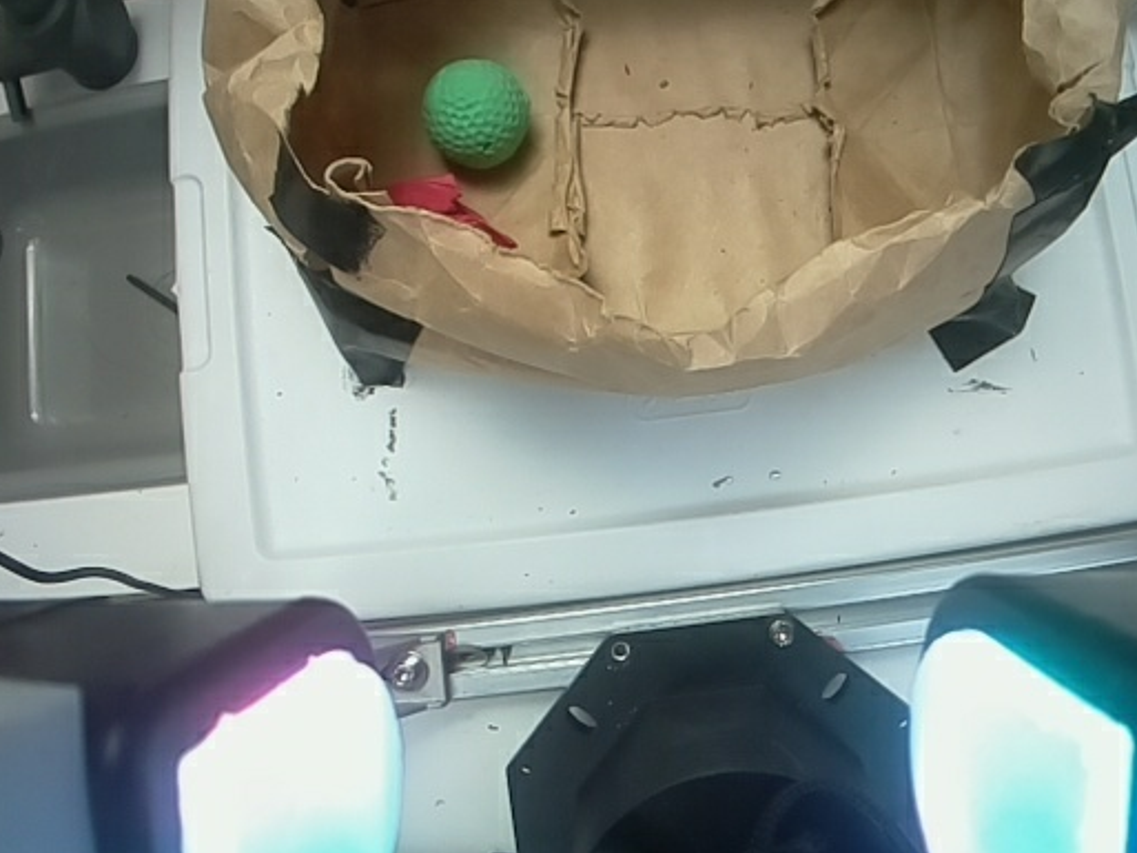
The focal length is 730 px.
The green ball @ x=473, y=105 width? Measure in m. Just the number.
0.039
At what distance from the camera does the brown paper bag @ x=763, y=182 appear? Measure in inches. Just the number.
11.7
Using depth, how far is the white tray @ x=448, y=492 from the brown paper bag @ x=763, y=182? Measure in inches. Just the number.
7.0
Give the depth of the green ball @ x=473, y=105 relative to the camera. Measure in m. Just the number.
0.268
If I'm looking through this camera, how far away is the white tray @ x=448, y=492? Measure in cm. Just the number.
29.1
